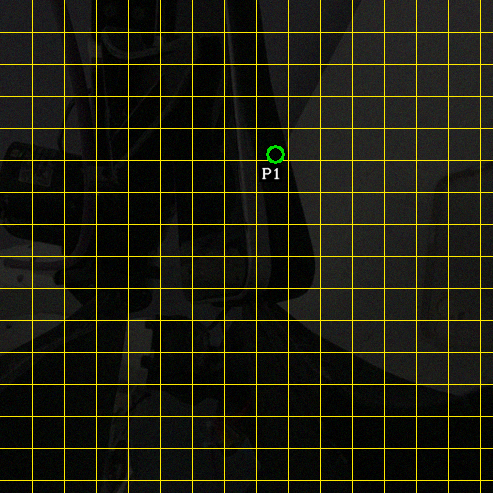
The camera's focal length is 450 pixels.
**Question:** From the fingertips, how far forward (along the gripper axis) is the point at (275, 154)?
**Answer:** about 0.023 meters

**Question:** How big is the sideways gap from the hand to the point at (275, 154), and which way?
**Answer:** 0.028 meters to the right

